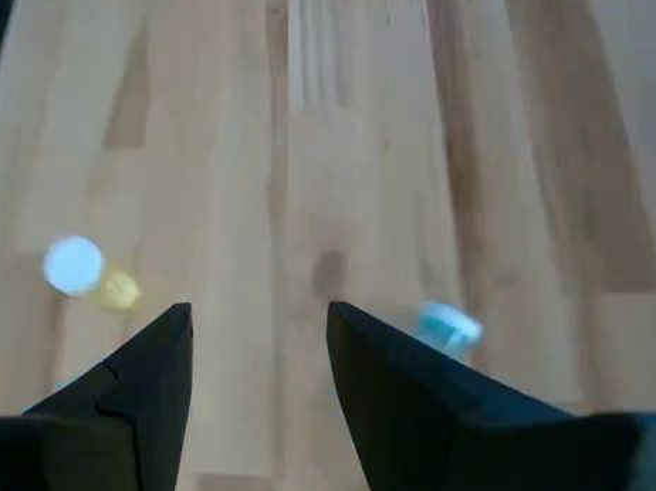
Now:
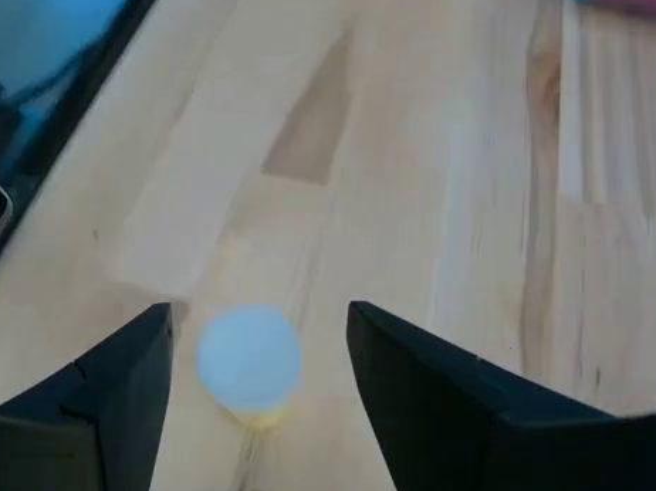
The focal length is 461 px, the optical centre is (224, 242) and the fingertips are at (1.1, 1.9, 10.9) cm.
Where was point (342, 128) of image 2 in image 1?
[149, 102]
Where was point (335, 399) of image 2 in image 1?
[167, 282]
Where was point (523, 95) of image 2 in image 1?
[264, 38]
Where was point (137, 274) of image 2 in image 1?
[36, 242]
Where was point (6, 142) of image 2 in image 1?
out of view
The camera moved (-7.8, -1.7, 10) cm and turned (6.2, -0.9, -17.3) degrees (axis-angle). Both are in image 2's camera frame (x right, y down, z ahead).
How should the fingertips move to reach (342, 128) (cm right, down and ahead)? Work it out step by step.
Same point in image 1: (149, 102)
Lens distortion: small
With the camera's turn undone = (149, 102) rotated by (-6.2, 0.9, 17.3) degrees = (195, 140)
Parallax in x = 195 - 342 = -147 px
Pixels from centre = 195 - 224 = -29 px
Depth = (focal length * move right - pixels from centre * move ahead) / parallax = (461 * (-7.8) - (-29) * 10) / (-147) = (-3595.8 - (-290)) / (-147) = -3305.8 / (-147) = 22.5 cm
Right of the camera = (x - centre x) * depth / focal length = (342 - 224) * 22.5 / 461 = 5.8 cm
Down from the camera = (y - centre y) * depth / focal length = (128 - 242) * 22.5 / 461 = -5.6 cm
Offset = (right, down, depth) - fingertips = (5.8, -5.6, 22.5) - (1.1, 1.9, 10.9) = (4.7, -7.5, 11.6) cm
Between the fingers? no
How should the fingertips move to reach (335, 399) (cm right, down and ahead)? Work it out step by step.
Same point in image 1: (167, 282)
Lens distortion: small
With the camera's turn undone = (167, 282) rotated by (-6.2, 0.9, 17.3) degrees = (157, 314)
Parallax in x = 157 - 335 = -178 px
Pixels from centre = 157 - 224 = -67 px
Depth = (focal length * move right - pixels from centre * move ahead) / parallax = (461 * (-7.8) - (-67) * 10) / (-178) = (-3595.8 - (-670)) / (-178) = -2925.8 / (-178) = 16.4 cm
Right of the camera = (x - centre x) * depth / focal length = (335 - 224) * 16.4 / 461 = 3.9 cm
Down from the camera = (y - centre y) * depth / focal length = (399 - 242) * 16.4 / 461 = 5.6 cm
Offset = (right, down, depth) - fingertips = (3.9, 5.6, 16.4) - (1.1, 1.9, 10.9) = (2.8, 3.7, 5.5) cm
Between the fingers? no
